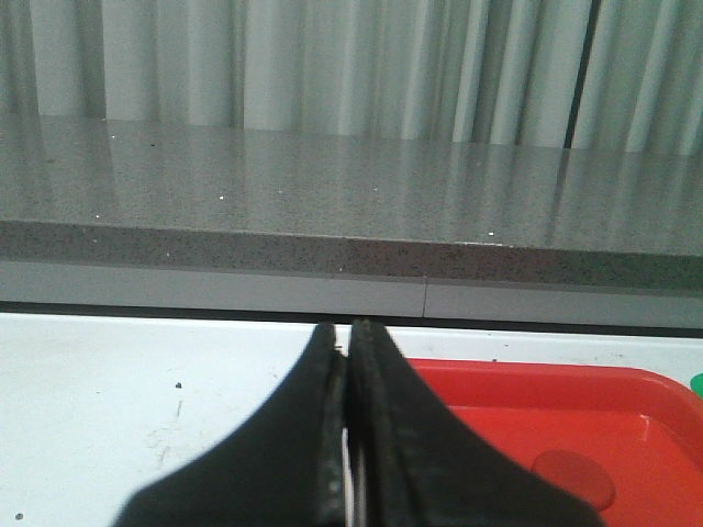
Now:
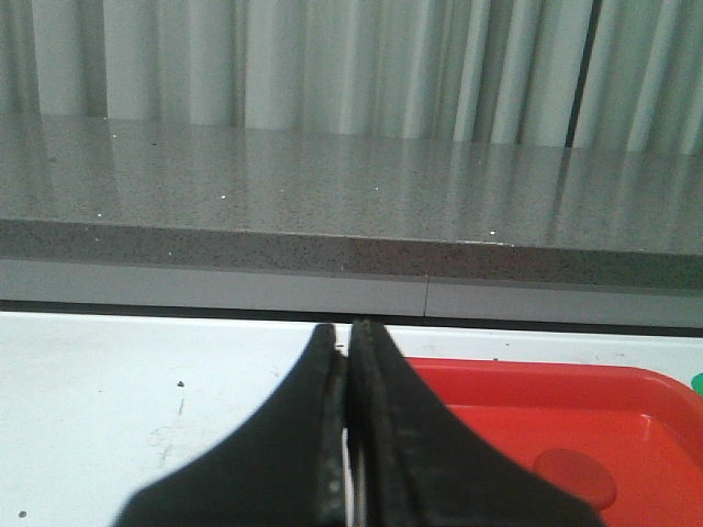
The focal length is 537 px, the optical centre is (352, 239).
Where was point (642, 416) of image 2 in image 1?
[640, 417]
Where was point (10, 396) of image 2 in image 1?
[8, 398]
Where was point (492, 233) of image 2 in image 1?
[491, 234]
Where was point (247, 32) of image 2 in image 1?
[246, 33]
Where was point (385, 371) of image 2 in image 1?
on the gripper
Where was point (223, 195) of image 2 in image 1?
[221, 197]
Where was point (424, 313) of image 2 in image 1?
[423, 314]
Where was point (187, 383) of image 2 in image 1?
[185, 385]
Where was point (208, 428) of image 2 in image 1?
[206, 430]
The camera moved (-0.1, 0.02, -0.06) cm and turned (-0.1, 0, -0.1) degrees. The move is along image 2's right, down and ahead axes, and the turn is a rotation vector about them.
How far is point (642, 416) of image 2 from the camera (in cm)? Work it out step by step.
In image 1: (640, 417)
Lens distortion: small
With the camera's turn undone = (640, 417) rotated by (0.1, 0, 0.1) degrees = (640, 416)
Disparity in x = 640 - 642 = -2 px, too small to triangulate
Depth ≈ 43.0 cm
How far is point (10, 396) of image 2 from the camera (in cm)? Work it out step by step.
In image 1: (8, 398)
Lens distortion: small
With the camera's turn undone = (8, 398) rotated by (0.1, 0, 0.1) degrees = (8, 396)
Disparity in x = 8 - 10 = -2 px, too small to triangulate
Depth ≈ 41.3 cm
